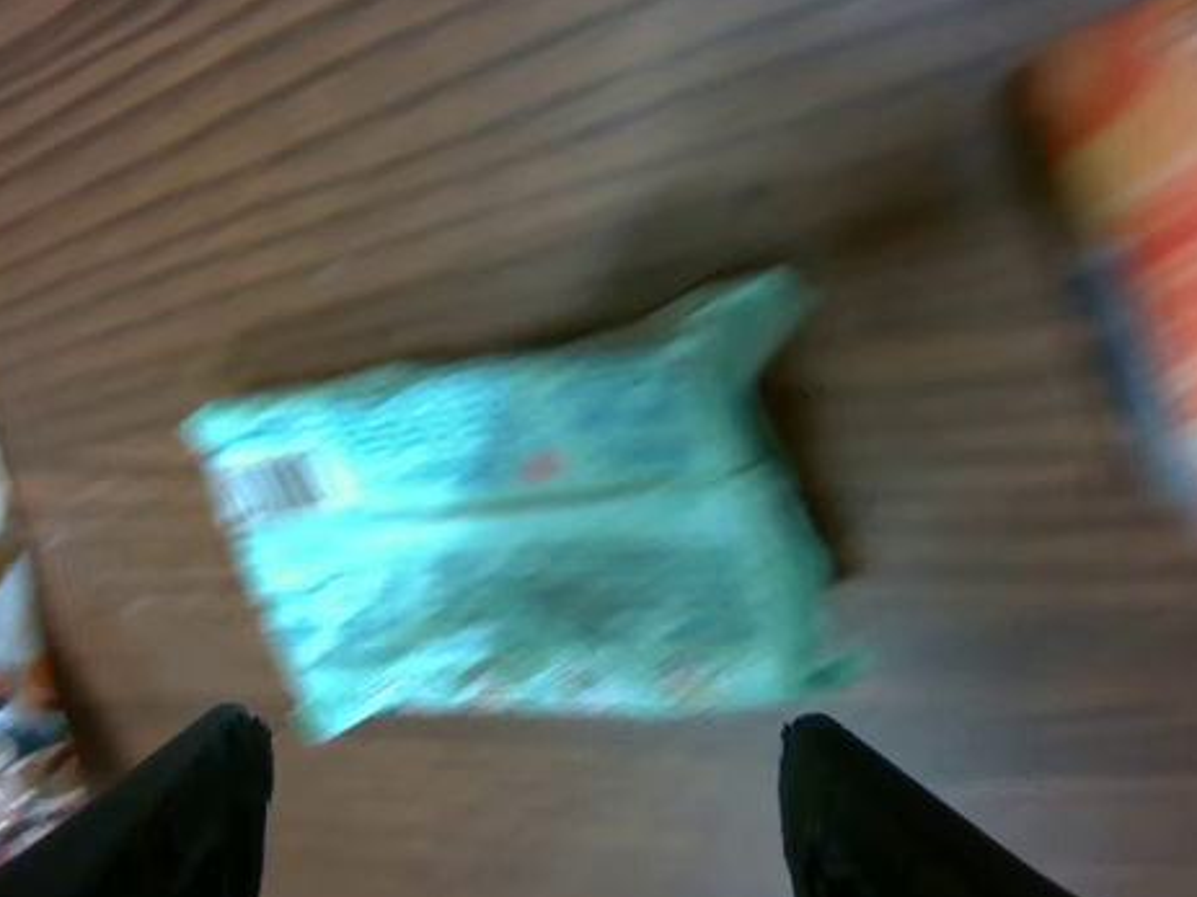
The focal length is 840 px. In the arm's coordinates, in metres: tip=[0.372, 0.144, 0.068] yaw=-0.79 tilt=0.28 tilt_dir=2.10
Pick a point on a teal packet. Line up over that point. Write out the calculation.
Teal packet: at (526, 541)
Going straight down, the gripper lands at: (625, 551)
Gap right in the picture ≈ -0.018 m
Gap up in the picture ≈ -0.001 m
Picture right, in the arm's axes = (cos(yaw), sin(yaw)) = (cos(-0.79), sin(-0.79)) = (0.704, -0.710)
Picture up, in the arm's axes = (-sin(yaw), cos(yaw)) = (0.710, 0.704)
Move = gap right × picture right + gap up × picture up = -0.018 × (0.704, -0.710) + (-0.001) × (0.710, 0.704) = (-0.013, 0.012) m
Target = tip + move = (0.372, 0.144) + (-0.013, 0.012) = (0.359, 0.156) m
Length of the move = √((-0.013)² + 0.012²) = 0.018 m
Lined up already (within 0.02 m)? 0.018 < 0.02, so yes
